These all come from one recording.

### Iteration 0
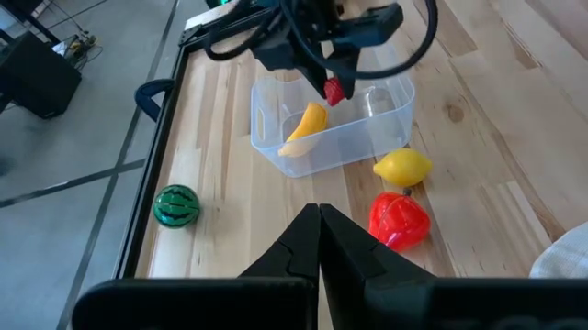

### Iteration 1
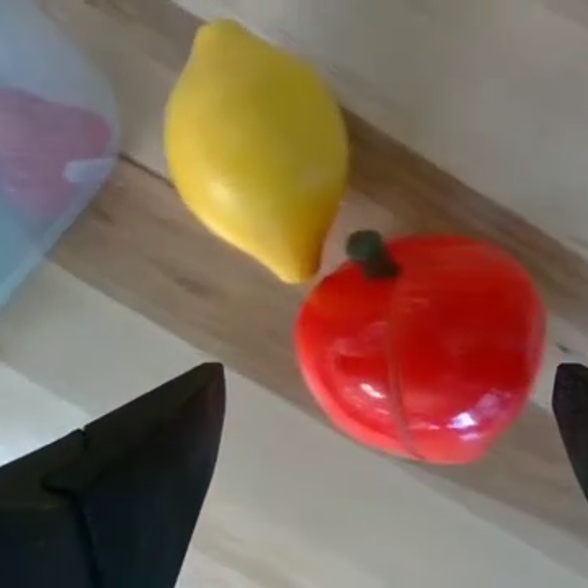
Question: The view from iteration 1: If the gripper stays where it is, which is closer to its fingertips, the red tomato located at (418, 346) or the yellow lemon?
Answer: The red tomato

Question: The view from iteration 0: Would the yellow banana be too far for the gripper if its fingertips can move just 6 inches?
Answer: Yep

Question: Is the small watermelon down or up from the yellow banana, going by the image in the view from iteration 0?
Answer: Down

